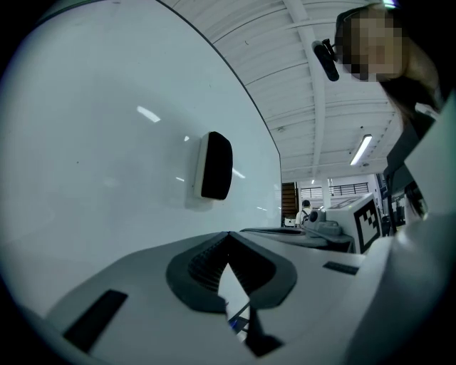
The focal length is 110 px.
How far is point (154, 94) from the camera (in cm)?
11.6
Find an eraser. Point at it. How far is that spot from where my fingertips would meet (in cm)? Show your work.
Where the fingertips would meet: pixel (236, 230), depth ≈ 11.0 cm
Eraser: pixel (213, 165), depth ≈ 16.8 cm
Forward = object depth - fingertip depth = 16.8 - 11.0 = 5.8 cm
Right of the fingertips ≈ -3.2 cm
Down from the fingertips ≈ -7.8 cm
Total distance = √(forward² + right² + down²) = √(5.8² + (-3.2)² + (-7.8)²) = 10.2 cm
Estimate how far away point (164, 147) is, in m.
0.13
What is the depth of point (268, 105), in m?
1.61
